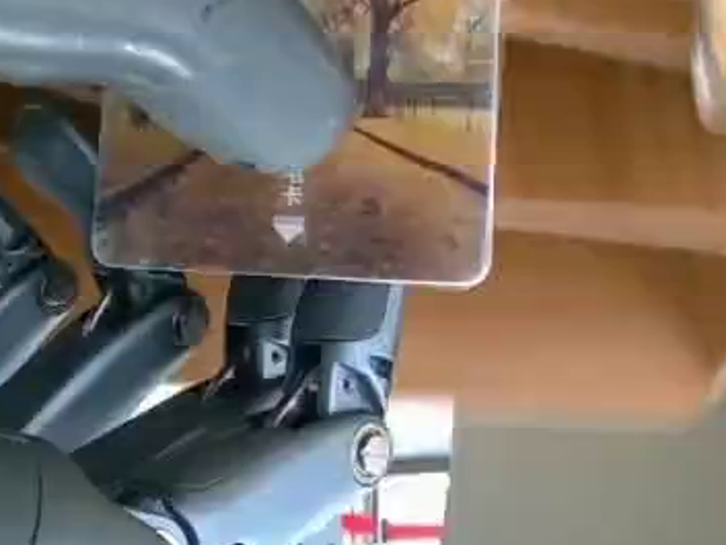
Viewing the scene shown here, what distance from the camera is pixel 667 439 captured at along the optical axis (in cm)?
39.5

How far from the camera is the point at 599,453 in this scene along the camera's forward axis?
0.404m

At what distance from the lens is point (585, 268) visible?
10.63 inches

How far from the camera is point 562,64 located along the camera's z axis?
8.43 inches

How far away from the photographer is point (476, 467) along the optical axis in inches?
16.81

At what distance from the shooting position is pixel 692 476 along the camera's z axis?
38.3cm
